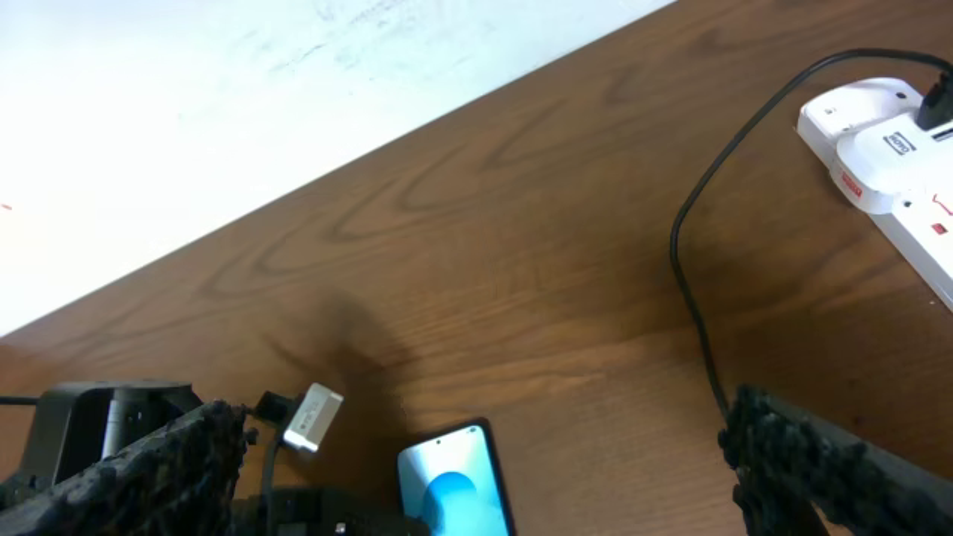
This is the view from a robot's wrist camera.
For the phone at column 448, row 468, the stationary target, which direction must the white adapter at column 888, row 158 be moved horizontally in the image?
left
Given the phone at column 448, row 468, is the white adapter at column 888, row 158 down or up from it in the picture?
up
